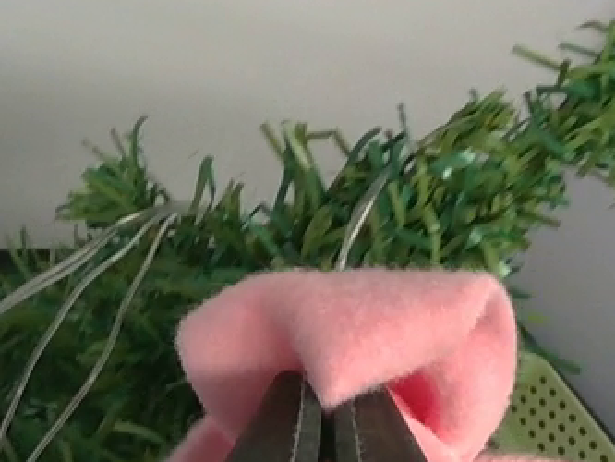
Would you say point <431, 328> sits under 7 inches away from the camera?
Yes.
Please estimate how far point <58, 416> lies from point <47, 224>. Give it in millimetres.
525 millimetres.
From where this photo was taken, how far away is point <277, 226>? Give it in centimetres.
17.1 centimetres.
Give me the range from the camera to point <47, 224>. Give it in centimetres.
64.7 centimetres.
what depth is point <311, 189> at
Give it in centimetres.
16.8 centimetres.
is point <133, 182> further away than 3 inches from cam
Yes.
